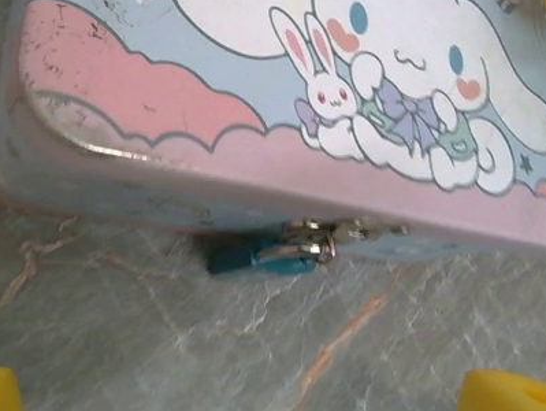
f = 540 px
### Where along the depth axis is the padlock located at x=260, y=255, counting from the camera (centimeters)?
16 centimeters

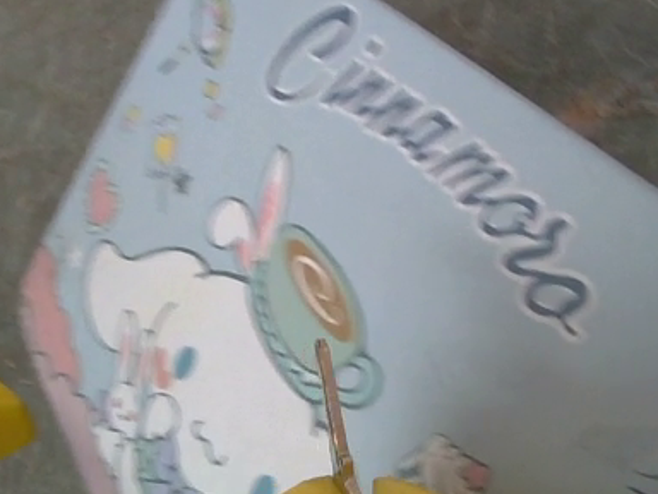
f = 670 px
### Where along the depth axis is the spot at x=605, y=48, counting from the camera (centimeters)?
17 centimeters

